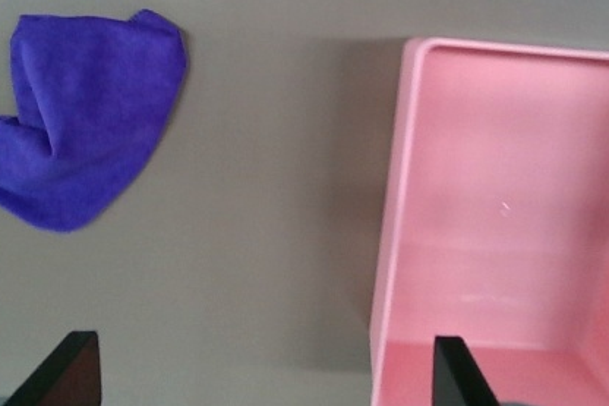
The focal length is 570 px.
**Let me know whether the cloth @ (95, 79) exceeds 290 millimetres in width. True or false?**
False.

